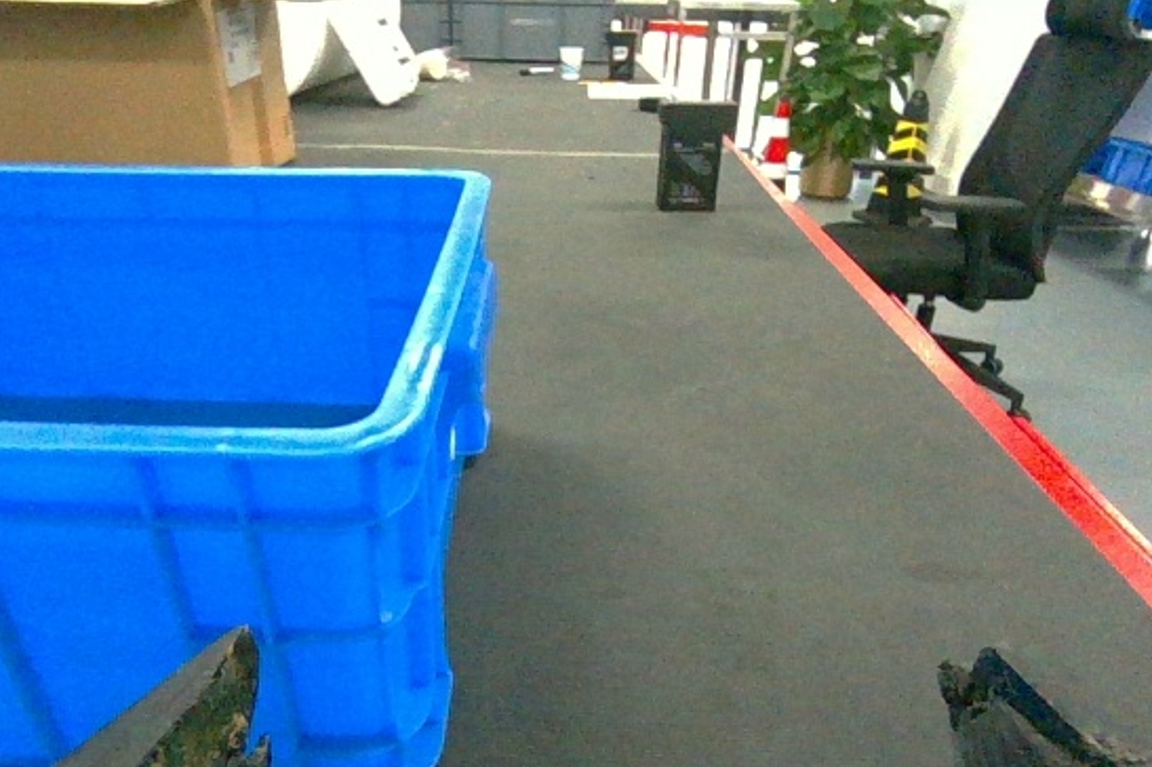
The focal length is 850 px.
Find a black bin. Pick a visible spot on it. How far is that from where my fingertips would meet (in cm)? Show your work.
Where the fingertips would meet: at (598, 653), depth ~ 10.1 cm
Black bin: at (689, 156), depth ~ 108.3 cm
Ahead = object depth - fingertip depth = 108.3 - 10.1 = 98.2 cm
Right of the fingertips ~ 20.4 cm
Down from the fingertips ~ -41.4 cm
Straight-line distance = sqrt(ahead**2 + right**2 + down**2) = sqrt(98.2**2 + 20.4**2 + (-41.4)**2) = 108.5 cm
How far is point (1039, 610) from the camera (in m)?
0.434
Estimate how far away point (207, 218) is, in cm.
52.1
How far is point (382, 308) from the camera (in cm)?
54.8
